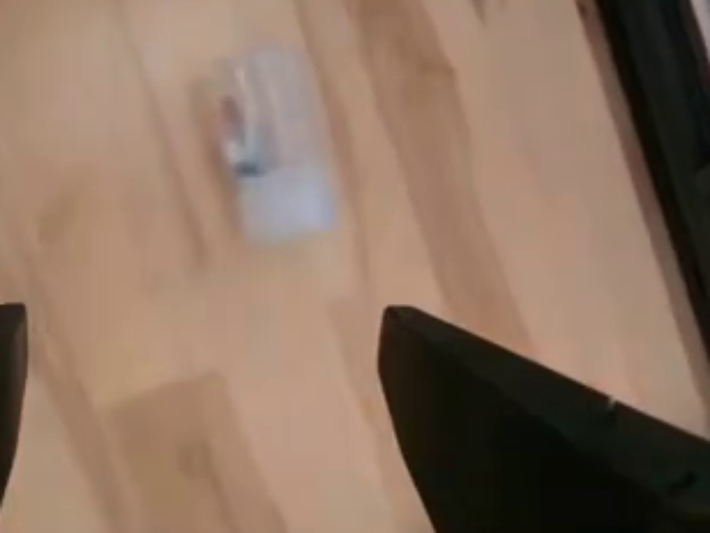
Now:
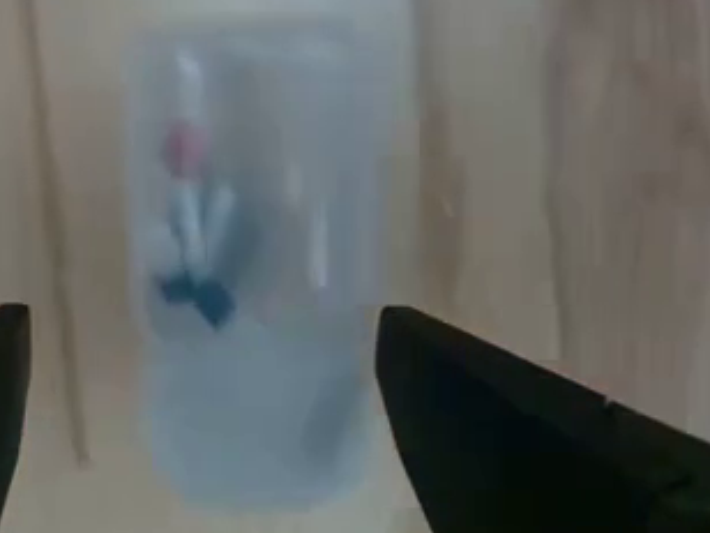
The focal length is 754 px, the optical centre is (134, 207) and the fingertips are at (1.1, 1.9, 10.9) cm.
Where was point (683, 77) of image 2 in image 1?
[414, 42]
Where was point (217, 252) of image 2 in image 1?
[255, 150]
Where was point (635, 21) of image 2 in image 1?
[390, 24]
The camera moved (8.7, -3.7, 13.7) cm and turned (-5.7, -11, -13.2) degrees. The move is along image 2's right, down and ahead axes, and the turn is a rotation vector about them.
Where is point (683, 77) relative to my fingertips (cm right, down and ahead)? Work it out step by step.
In image 1: (414, 42)
Lens distortion: too large to triangulate
Depth by eye ≈ 11.5 cm
Right of the camera = (x - centre x) * depth / focal length = (683 - 134) * 11.5 / 754 = 8.4 cm
Down from the camera = (y - centre y) * depth / focal length = (77 - 207) * 11.5 / 754 = -2.0 cm
From the fingertips = (right, down, depth) - fingertips = (8.4, -2.0, 11.5) - (1.1, 1.9, 10.9) = (7.3, -3.9, 0.6) cm
Is that point where the fingertips would close? no
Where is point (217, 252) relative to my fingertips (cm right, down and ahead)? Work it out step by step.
In image 1: (255, 150)
Lens distortion: small
Without the rotation = (255, 150) rotated by (5.7, 11, 13.2) degrees = (431, 118)
Disparity in x = 431 - 217 = 214 px
Pixels from centre = 431 - 134 = 297 px
Depth = (focal length * move right - pixels from centre * move ahead) / disparity = (754 * 8.7 - 297 * 13.7) / 214 = (6559.8 - 4068.9) / 214 = 2490.9 / 214 = 11.6 cm
Right of the camera = (x - centre x) * depth / focal length = (217 - 134) * 11.6 / 754 = 1.3 cm
Down from the camera = (y - centre y) * depth / focal length = (252 - 207) * 11.6 / 754 = 0.7 cm
From the fingertips = (right, down, depth) - fingertips = (1.3, 0.7, 11.6) - (1.1, 1.9, 10.9) = (0.2, -1.2, 0.7) cm
Is that point where the fingertips would close? maybe
